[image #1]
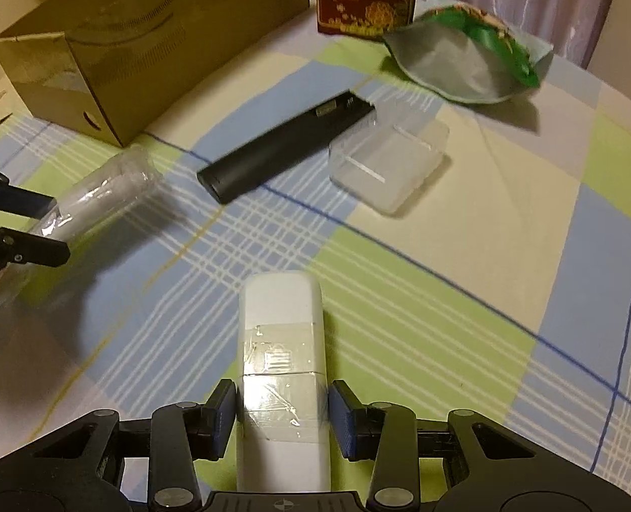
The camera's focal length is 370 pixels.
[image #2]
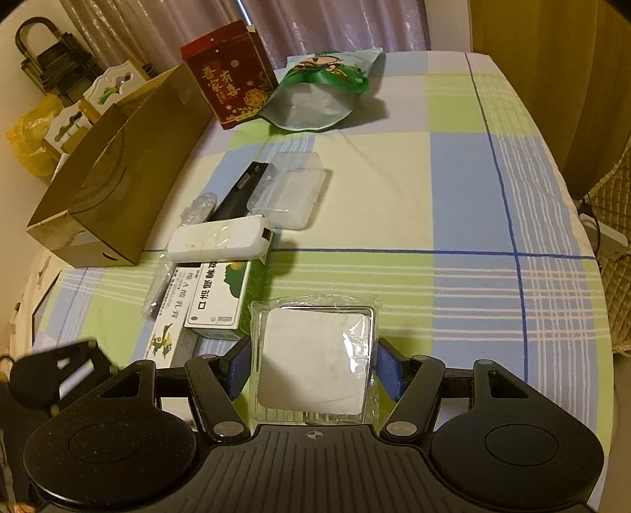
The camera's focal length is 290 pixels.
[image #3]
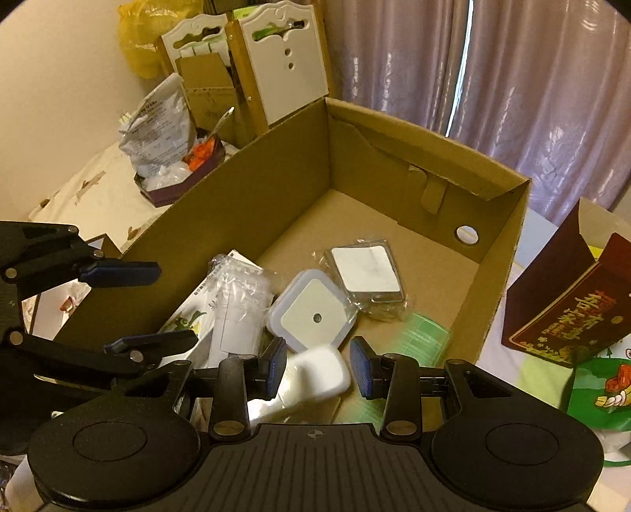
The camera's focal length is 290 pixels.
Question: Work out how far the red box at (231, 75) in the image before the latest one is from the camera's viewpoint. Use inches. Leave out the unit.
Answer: 13.6

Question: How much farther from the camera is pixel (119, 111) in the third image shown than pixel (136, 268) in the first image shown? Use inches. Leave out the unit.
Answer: 30.6

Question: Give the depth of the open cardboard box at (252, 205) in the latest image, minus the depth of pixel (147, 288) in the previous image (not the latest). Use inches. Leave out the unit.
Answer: -2.1

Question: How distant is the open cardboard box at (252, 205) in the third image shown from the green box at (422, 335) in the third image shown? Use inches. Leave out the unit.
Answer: 7.1

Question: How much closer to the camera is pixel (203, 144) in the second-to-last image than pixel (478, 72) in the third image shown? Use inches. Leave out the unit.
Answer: 14.7

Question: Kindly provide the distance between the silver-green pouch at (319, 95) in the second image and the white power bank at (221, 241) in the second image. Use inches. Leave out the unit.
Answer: 9.0

